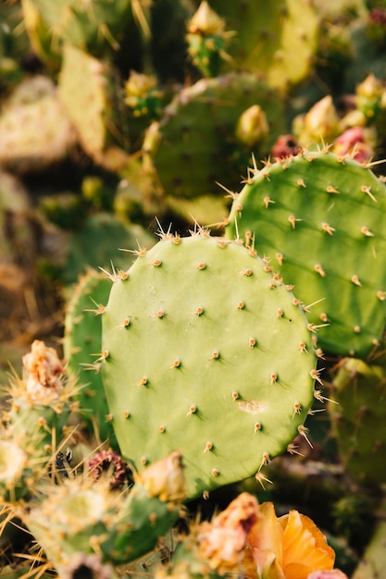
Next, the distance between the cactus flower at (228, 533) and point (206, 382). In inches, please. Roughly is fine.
8

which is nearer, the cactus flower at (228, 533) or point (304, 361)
cactus flower at (228, 533)

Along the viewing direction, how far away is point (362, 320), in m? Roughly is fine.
1.16

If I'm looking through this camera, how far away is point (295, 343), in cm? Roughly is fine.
99

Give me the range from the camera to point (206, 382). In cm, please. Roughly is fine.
101

